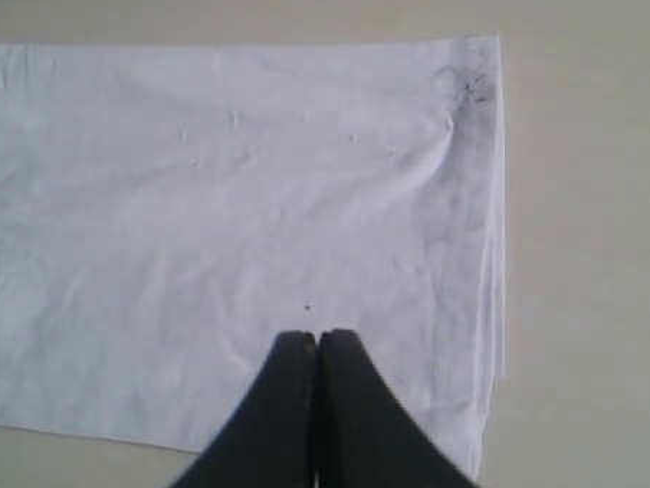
What's the distance from my viewpoint to the point at x=437, y=72 (inches)? A rough figure will do. Return JSON. Answer: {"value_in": 18}
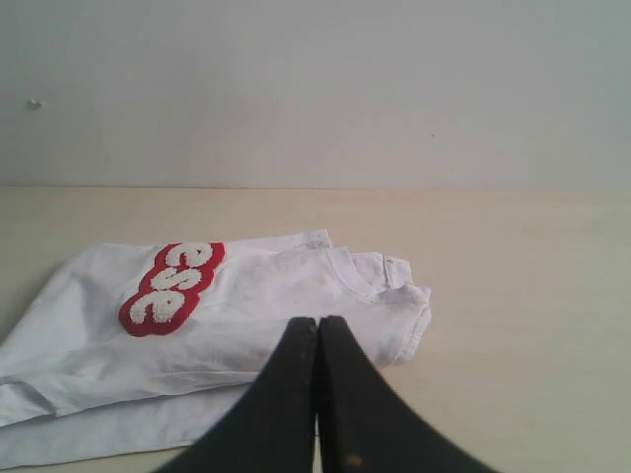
What's the distance from my viewpoint to the point at x=455, y=56 (inches)? A rough figure will do. Return JSON. Answer: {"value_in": 22}
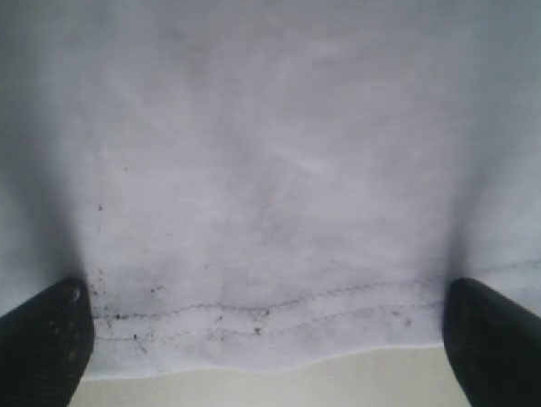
What's the distance from my viewpoint to the point at x=427, y=60 (inches)? A rough figure will do. Return JSON. Answer: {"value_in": 4}
